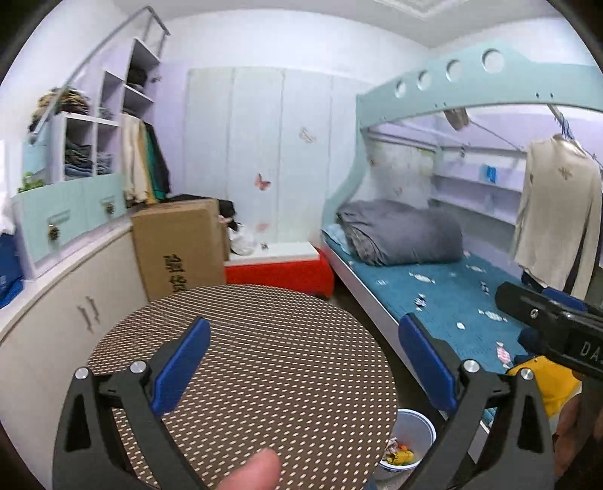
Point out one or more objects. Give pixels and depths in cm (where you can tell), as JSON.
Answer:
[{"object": "bin", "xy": [409, 439]}, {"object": "red bench", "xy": [279, 271], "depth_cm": 159.6}, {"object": "wardrobe", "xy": [264, 151], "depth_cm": 163.1}, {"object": "cream shirt", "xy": [558, 211]}, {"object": "grey folded quilt", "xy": [400, 234], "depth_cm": 137.8}, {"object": "blue bed", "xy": [433, 302], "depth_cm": 99.7}]

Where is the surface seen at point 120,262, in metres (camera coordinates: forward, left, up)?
(0.853, 0.870, -0.052)

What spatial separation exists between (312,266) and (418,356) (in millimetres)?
1555

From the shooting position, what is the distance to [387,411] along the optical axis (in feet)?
0.83

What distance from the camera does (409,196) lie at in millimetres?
2005

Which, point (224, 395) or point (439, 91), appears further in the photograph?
point (439, 91)

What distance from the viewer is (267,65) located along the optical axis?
53.86 inches

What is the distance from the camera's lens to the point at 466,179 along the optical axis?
1.52m

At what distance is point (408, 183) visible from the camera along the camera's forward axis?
195.3cm

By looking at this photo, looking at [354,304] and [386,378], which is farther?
[354,304]

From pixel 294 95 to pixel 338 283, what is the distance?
5.147 ft

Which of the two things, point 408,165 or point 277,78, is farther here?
point 408,165

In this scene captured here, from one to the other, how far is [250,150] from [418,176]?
1553mm

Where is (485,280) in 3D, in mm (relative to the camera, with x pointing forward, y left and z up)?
(1174, -1207, -190)

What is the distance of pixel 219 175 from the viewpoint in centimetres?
161.7

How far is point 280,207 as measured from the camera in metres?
1.81

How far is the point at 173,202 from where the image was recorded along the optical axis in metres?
1.23

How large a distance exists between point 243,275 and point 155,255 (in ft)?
2.11
